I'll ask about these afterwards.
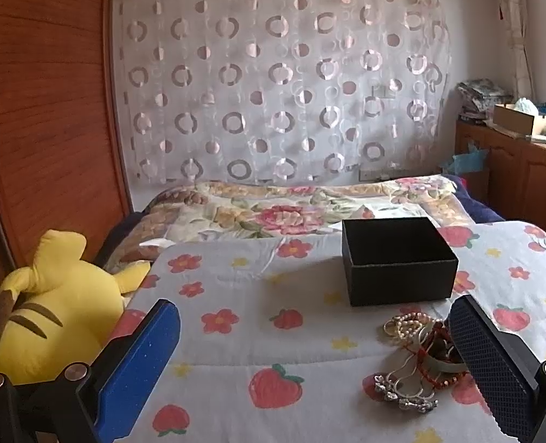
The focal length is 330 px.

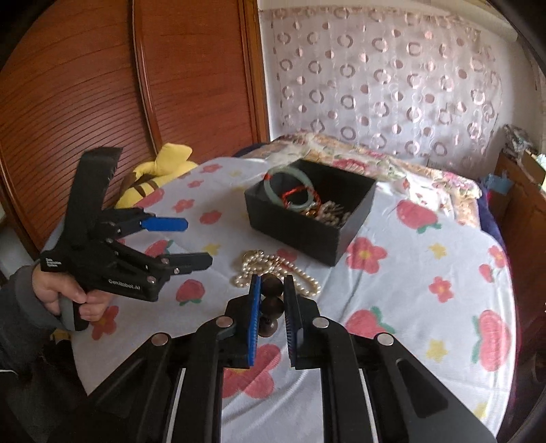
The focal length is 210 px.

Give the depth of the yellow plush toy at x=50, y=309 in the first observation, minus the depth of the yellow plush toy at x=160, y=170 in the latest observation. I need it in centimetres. -13
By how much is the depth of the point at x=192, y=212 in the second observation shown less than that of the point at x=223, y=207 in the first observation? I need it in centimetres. 103
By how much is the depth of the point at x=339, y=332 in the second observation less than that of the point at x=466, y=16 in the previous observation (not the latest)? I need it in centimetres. 172
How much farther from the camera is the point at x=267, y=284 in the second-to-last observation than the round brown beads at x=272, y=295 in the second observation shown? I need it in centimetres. 32
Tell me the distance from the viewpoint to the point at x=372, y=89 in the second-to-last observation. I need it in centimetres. 205
